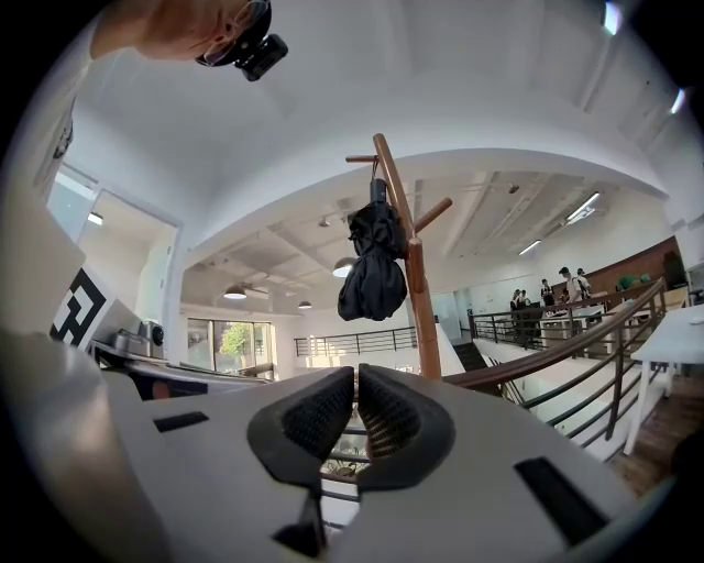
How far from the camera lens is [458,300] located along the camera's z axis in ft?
22.326

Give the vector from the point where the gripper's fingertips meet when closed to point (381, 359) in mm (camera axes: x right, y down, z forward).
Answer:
(1128, 3114, 6483)

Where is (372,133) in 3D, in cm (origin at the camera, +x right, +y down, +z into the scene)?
(14.1, -118.5, 104.4)

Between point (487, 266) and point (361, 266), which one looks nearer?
point (361, 266)

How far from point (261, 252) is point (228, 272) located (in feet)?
4.465

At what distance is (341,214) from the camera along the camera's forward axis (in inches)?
126.95

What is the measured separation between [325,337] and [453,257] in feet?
20.769

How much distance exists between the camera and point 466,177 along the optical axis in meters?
2.595

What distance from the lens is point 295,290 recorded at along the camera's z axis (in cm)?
626.1

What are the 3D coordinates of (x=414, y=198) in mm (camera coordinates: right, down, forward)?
(1334, -1907, 3362)

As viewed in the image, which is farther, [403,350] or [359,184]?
[403,350]

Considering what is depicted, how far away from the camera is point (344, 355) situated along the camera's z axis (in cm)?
682.1

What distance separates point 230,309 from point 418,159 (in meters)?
5.909

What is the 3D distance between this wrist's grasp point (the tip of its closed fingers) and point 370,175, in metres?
1.203

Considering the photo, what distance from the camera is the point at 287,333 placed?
23.134ft

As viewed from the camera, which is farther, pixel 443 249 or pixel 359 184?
pixel 443 249

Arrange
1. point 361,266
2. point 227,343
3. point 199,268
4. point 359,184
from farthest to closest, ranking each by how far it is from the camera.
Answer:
point 227,343 → point 199,268 → point 359,184 → point 361,266

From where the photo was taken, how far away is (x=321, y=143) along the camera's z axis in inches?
46.76

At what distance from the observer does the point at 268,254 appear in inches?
174.49

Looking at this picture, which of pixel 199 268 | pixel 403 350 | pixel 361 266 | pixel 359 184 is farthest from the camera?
pixel 403 350

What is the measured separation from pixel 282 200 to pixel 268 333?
6912 mm

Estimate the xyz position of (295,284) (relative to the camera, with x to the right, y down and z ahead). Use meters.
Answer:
(-2.300, 0.022, 6.265)

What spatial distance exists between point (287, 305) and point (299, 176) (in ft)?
18.953

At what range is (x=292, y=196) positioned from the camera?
3.635 feet

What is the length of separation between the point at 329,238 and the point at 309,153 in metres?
3.106

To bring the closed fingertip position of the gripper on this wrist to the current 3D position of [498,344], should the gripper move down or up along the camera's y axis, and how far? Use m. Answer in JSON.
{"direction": "down", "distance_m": 1.786}

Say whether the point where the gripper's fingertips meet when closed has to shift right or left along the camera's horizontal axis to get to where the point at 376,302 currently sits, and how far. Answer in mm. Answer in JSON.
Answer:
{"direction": "right", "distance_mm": 41}
